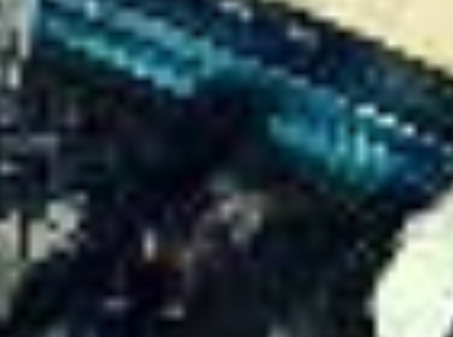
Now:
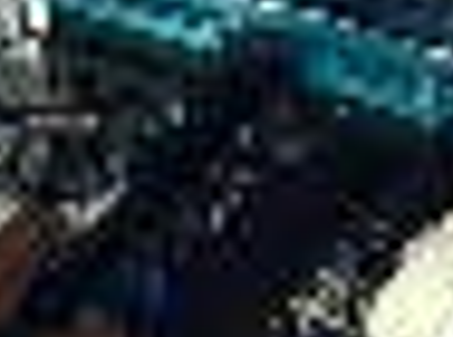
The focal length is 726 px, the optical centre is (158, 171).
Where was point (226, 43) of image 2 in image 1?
[196, 87]
